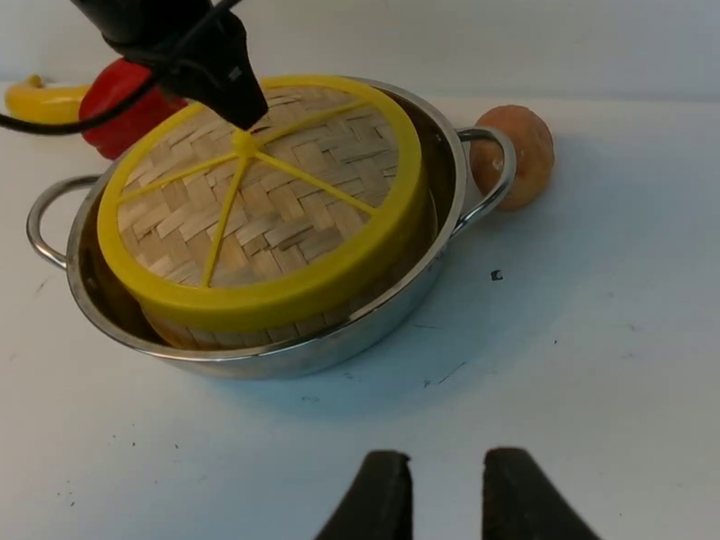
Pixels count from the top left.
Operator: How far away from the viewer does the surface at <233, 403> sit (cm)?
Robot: About 55.3 cm from the camera.
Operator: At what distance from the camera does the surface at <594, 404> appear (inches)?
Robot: The surface at <594, 404> sits about 19.2 in away.
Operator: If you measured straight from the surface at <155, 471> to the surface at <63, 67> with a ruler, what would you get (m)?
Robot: Approximately 0.517 m.
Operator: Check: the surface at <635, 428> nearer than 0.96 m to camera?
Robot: Yes
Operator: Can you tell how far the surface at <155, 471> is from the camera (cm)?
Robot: I'd say 53.5 cm.
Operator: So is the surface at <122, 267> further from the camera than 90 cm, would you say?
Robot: No
